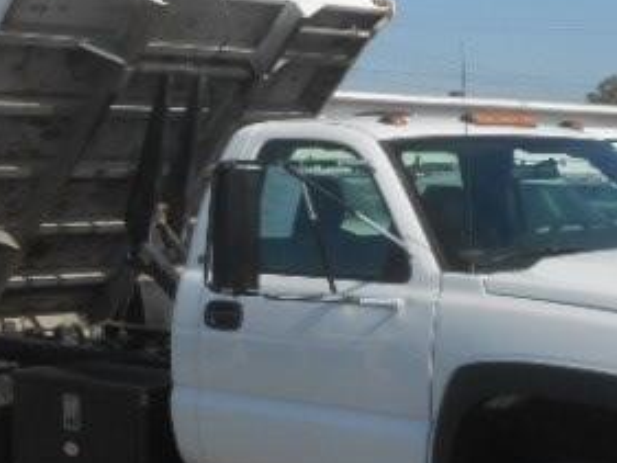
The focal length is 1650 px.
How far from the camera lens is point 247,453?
6479mm

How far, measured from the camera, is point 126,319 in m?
8.75

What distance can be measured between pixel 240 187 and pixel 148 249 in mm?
2218

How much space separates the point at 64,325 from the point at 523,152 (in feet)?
11.5

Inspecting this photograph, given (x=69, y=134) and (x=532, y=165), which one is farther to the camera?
(x=69, y=134)

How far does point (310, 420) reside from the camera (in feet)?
20.3

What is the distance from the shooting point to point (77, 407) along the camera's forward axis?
7.34 meters

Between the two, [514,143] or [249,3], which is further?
[249,3]

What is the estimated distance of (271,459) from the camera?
6.38 metres

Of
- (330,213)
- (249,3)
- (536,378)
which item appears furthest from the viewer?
(249,3)

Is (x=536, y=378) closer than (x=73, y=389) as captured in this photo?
Yes

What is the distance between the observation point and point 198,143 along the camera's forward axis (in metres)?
8.56

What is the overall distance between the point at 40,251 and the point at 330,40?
6.24 ft

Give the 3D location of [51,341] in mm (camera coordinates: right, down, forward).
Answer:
(-1289, 552, 8398)

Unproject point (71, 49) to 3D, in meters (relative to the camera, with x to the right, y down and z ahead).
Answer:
(-1.10, -0.85, 7.76)

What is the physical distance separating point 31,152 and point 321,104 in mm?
1676

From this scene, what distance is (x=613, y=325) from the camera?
5.22m

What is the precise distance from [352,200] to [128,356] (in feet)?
6.26

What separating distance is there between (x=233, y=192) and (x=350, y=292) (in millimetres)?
566

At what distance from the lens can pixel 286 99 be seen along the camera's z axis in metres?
8.87

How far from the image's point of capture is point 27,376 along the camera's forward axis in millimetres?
7703

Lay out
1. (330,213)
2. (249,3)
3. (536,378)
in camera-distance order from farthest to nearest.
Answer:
1. (249,3)
2. (330,213)
3. (536,378)

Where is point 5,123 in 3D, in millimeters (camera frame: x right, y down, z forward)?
(-1452, -517, 8015)
